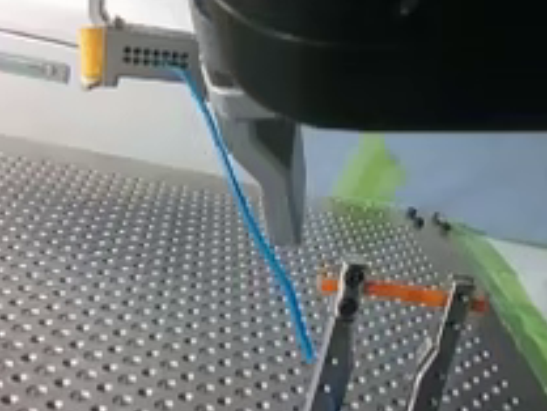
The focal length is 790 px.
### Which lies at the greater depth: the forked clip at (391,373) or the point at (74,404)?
The farther one is the forked clip at (391,373).

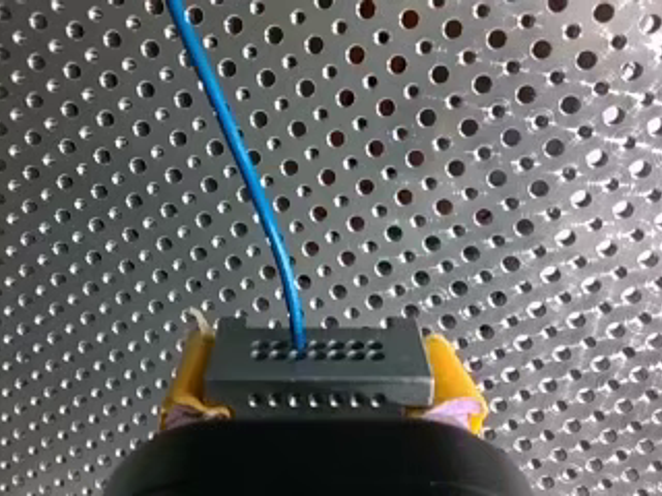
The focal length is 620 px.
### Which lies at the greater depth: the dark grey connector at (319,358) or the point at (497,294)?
The farther one is the point at (497,294).

